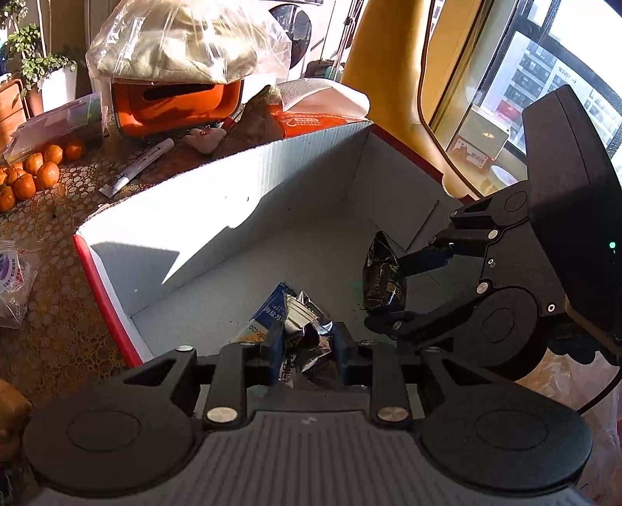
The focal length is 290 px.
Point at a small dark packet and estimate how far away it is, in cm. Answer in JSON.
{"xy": [383, 283], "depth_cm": 20.8}
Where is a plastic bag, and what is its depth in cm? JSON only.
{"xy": [150, 41], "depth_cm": 22.4}
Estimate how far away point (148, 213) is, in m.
0.164
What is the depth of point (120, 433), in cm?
4.5
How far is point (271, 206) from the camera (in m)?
0.258
